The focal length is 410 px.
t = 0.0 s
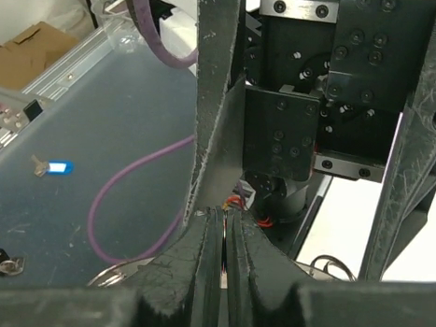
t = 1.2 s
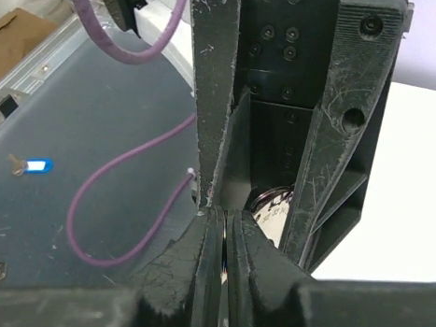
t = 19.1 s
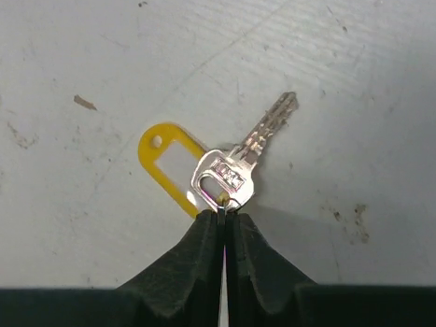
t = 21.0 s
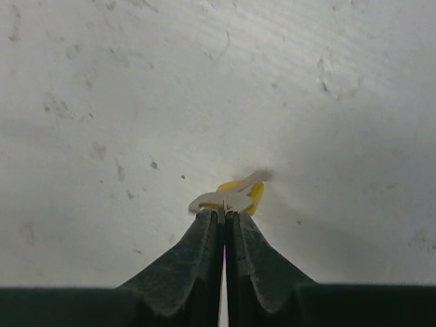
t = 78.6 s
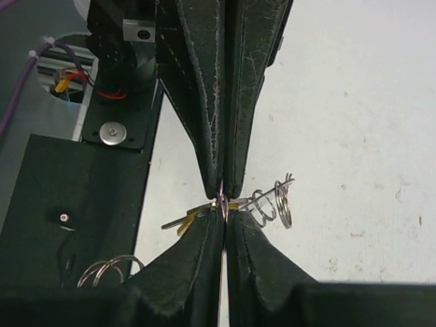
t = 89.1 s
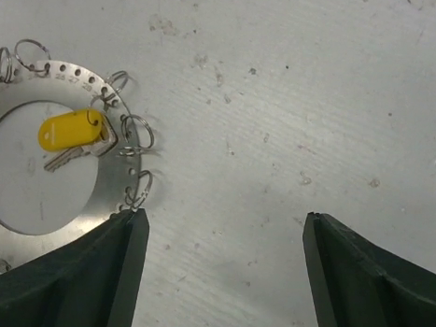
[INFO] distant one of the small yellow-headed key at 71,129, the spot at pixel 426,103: the small yellow-headed key at 71,129
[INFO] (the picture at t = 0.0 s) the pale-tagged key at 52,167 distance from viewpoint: 627 mm
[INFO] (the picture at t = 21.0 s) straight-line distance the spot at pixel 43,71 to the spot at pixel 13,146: 49 mm
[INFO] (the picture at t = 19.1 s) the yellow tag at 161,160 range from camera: 175 mm
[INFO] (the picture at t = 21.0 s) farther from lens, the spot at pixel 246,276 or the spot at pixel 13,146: the spot at pixel 13,146
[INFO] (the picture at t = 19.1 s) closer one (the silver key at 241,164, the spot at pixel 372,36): the spot at pixel 372,36
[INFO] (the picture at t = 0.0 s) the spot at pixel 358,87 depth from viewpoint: 184 mm
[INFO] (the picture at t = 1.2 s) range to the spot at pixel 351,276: 441 mm
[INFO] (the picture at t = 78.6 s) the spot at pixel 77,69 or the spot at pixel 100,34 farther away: the spot at pixel 77,69
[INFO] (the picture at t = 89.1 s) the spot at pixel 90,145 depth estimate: 256 mm
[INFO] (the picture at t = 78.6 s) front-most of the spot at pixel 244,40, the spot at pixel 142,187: the spot at pixel 244,40
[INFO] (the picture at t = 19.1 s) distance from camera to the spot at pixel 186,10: 161 mm
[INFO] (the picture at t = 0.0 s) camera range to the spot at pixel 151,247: 516 mm
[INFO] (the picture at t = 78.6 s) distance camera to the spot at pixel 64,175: 442 mm
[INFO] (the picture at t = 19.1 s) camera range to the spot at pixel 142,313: 40 mm
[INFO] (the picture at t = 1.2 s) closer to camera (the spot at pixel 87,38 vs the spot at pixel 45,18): the spot at pixel 87,38
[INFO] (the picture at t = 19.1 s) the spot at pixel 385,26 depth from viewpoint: 138 mm
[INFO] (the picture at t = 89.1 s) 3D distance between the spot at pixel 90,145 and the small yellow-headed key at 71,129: 15 mm
